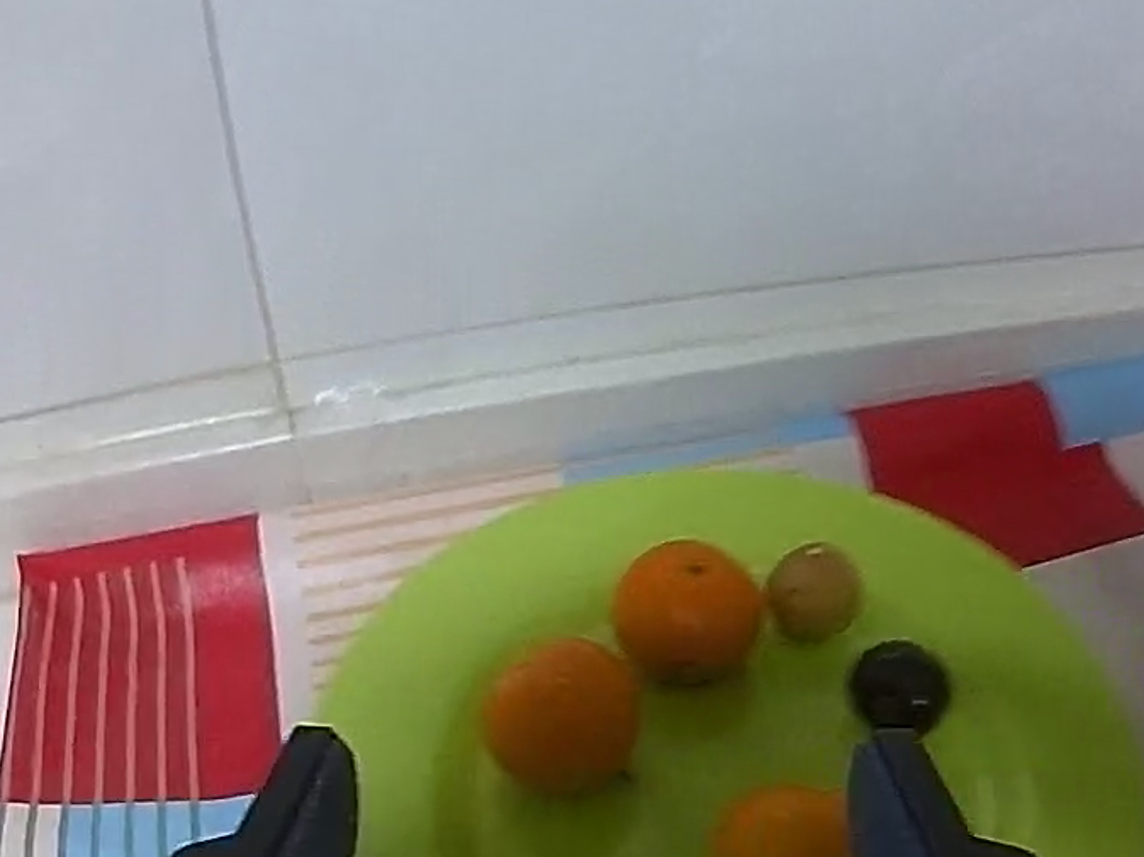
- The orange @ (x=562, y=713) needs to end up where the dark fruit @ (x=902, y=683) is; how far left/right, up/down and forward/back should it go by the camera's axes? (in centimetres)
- right: 8.7 cm; up: 0.3 cm; forward: 1.4 cm
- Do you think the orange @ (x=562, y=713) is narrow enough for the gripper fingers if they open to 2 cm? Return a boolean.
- false
